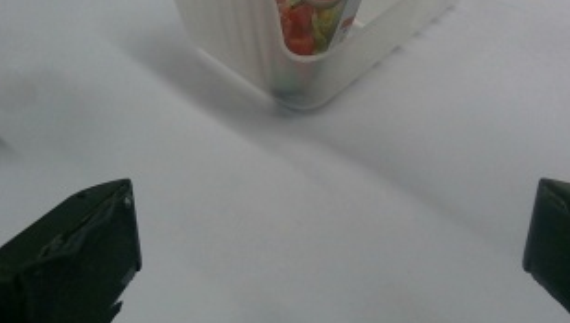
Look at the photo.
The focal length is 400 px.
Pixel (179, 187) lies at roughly 9 in from the camera.
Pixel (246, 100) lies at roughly 11 in from the camera.
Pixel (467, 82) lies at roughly 11 in from the camera.
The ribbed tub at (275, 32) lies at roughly 8 in from the camera.
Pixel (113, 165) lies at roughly 10 in from the camera.
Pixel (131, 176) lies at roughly 9 in from the camera.
